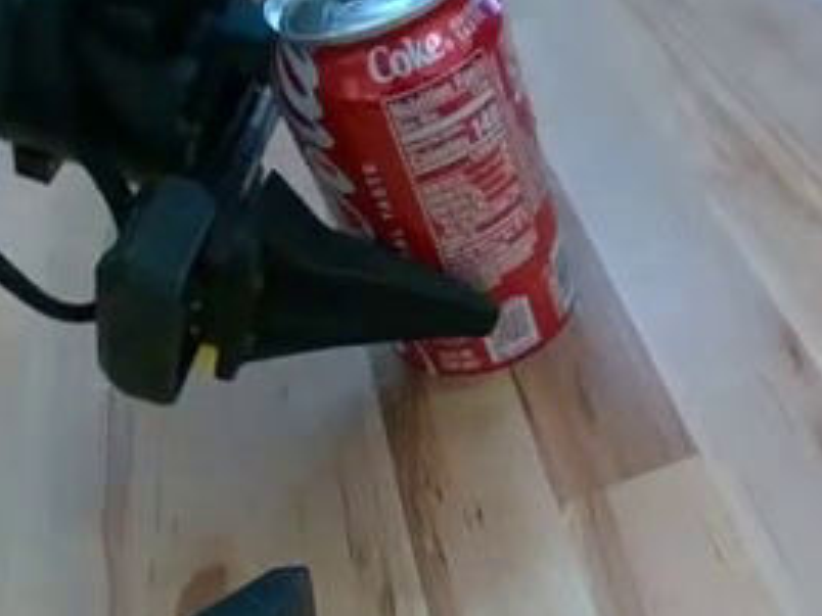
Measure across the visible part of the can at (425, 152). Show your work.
Physical size ≈ 6.3 cm
Edges: (319, 183), (534, 122)
Size in the image = √((534 − 319)² + (183 − 122)²) = 223 px
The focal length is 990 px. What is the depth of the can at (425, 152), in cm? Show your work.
Depth = focal length × physical size / size in the image = 990 × 6.3 / 223 = 28.0 cm
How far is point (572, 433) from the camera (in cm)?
30.6
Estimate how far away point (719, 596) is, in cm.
26.0
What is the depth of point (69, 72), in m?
0.267
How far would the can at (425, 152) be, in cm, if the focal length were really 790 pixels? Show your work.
Depth = focal length × physical size / size in the image = 790 × 6.3 / 223 = 22.3 cm
